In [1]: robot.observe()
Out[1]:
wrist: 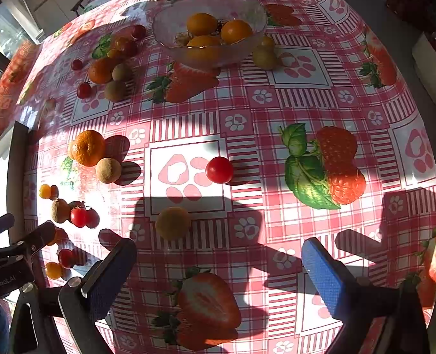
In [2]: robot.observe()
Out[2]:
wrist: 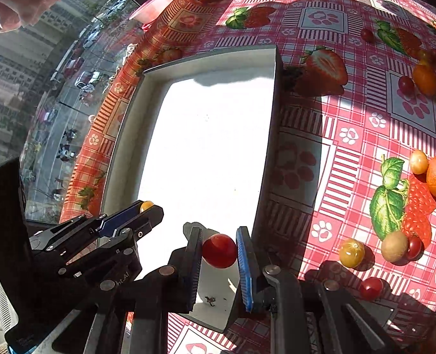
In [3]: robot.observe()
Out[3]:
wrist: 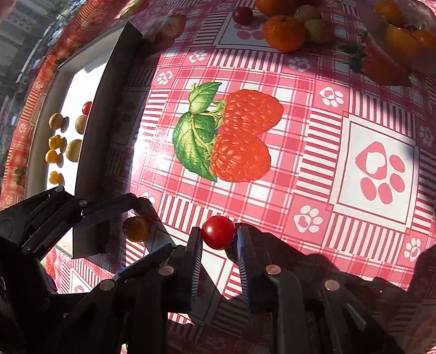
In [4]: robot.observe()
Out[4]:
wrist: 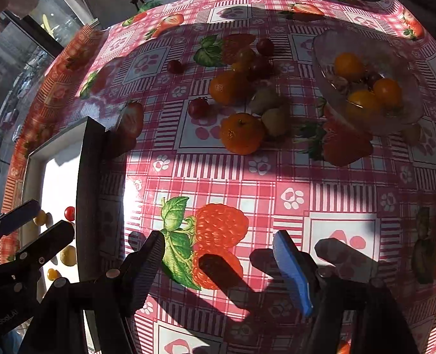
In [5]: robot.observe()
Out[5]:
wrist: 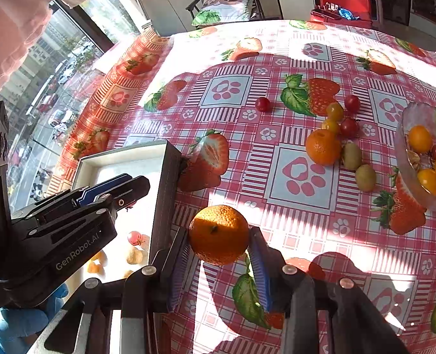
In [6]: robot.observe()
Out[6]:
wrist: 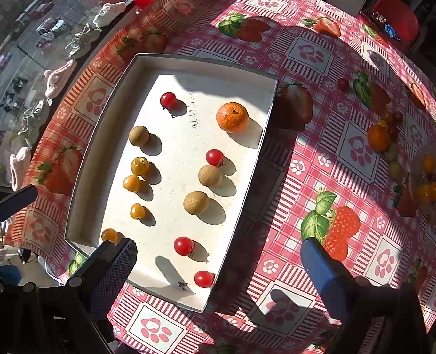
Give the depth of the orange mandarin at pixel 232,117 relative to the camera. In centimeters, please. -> 20.8
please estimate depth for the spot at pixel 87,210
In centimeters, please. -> 23.6
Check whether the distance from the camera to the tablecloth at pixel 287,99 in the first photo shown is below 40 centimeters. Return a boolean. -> true
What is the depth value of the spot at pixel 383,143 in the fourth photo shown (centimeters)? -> 14.4
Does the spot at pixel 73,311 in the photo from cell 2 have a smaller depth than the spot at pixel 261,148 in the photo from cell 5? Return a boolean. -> true
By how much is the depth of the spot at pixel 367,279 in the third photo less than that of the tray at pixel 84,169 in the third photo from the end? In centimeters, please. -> 9.7
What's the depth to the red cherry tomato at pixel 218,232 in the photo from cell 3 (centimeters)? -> 11.4
